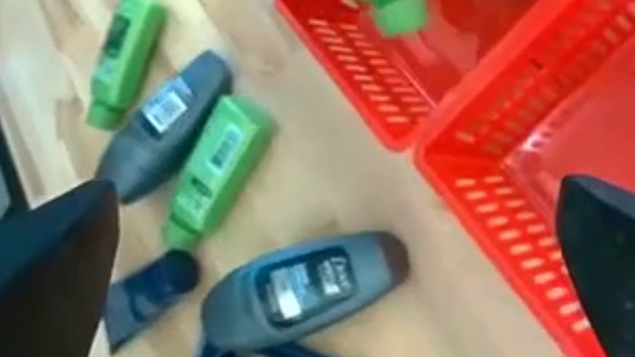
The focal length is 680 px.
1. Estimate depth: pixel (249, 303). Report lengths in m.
Roughly 0.359 metres
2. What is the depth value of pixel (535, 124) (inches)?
Roughly 12.4 inches
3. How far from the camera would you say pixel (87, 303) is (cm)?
Roughly 9.4 centimetres
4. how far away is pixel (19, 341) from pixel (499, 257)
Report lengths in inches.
Roughly 8.6 inches
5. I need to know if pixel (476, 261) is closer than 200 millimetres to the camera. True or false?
False
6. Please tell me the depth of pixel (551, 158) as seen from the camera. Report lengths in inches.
Roughly 12.4 inches
